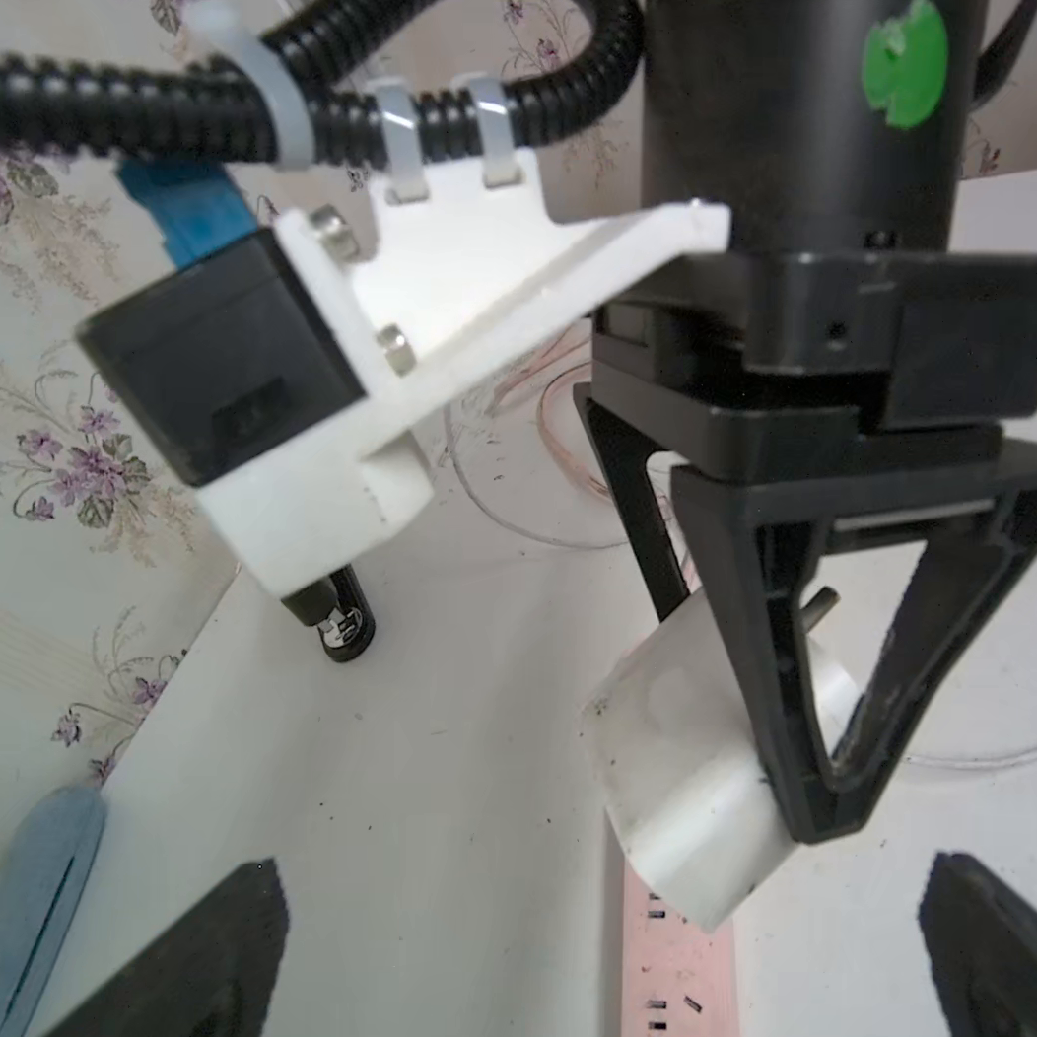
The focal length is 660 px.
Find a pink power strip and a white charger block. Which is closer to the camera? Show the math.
Pink power strip: at (682, 1016), depth ≈ 25.8 cm
White charger block: at (686, 801), depth ≈ 13.5 cm
Compare the depths: 13.5 < 25.8
Closer: white charger block
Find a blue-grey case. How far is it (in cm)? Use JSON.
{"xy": [11, 927], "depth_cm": 37.6}
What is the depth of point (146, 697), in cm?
51.6
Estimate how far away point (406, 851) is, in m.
0.361
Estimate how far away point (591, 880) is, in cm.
32.2
